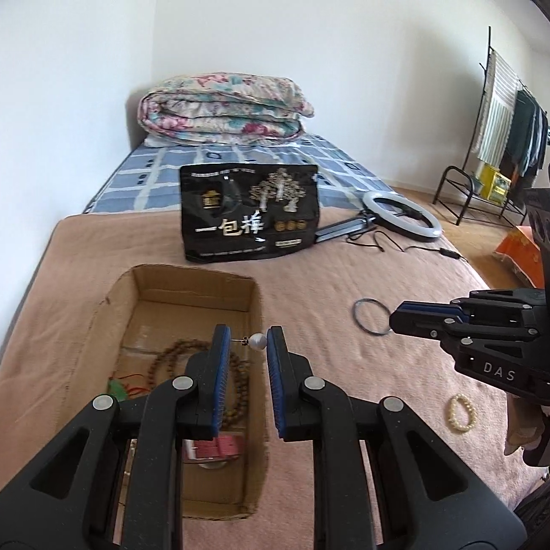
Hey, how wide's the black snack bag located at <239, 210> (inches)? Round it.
Maybe 6 in.
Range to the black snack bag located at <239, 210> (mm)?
Close to 403 mm.
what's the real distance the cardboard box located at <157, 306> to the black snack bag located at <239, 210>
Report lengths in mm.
roughly 191 mm
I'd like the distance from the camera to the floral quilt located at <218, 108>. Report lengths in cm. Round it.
Maybe 92 cm.
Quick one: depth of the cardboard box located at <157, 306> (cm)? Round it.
Around 33 cm.
